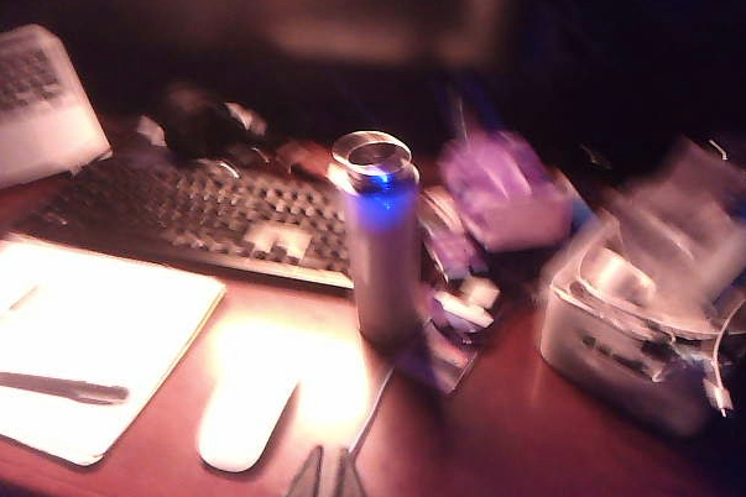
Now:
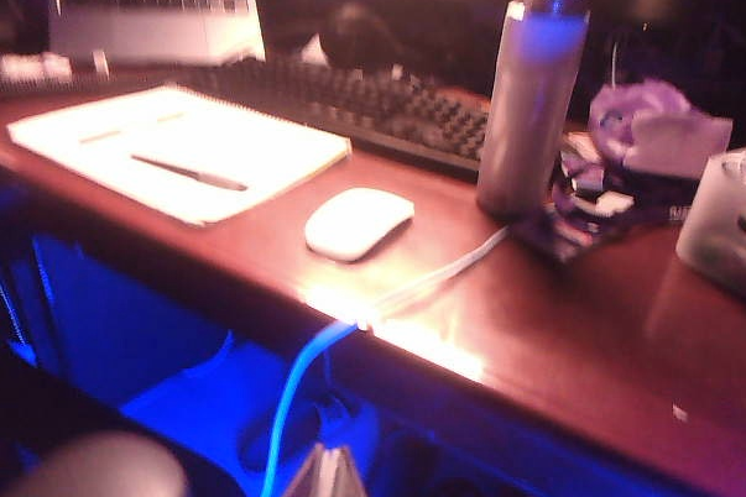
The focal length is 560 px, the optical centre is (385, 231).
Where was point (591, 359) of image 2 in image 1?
out of view
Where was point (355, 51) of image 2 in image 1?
[201, 141]
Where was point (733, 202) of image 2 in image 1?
[575, 324]
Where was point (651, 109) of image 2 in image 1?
[496, 193]
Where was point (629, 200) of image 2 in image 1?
[494, 289]
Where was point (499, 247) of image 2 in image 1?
[385, 395]
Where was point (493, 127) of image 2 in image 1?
[361, 274]
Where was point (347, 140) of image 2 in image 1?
[218, 275]
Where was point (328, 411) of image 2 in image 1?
hidden
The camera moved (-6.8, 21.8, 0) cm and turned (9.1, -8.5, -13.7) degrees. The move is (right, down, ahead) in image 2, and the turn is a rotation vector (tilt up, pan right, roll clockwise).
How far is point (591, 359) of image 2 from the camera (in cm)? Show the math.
Match in image 1: out of view, so can't triangulate
Estimated depth: about 36.2 cm
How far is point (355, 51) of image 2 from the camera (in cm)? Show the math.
Match in image 1: (201, 141)
Lens distortion: small
With the camera's turn undone = (201, 141) rotated by (-9.1, 8.5, 13.7) degrees = (306, 202)
Parallax in y = 202 - 51 = 151 px
Pixels from centre = 202 - 231 = -29 px
Depth = (focal length * move down - pixels from centre * move ahead) / parallax = (560 * 21.8 - (-29) * 0) / 151 = (12208 - 0) / 151 = 12208 / 151 = 80.8 cm
